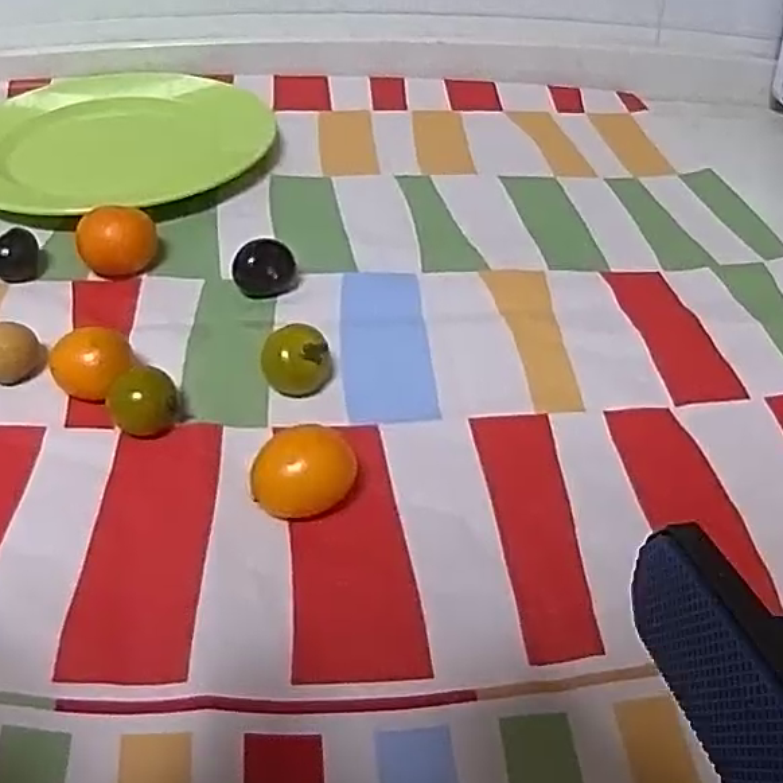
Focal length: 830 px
Point to a green fruit, then give the depth in centimeters. -> [143, 401], 31 centimeters
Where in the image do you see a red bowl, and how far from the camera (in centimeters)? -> This photo doesn't show any red bowl.
Locate an oval orange fruit and estimate the distance from the camera (centimeters). -> [304, 471], 28 centimeters
Locate a plate with one point. -> [109, 162]
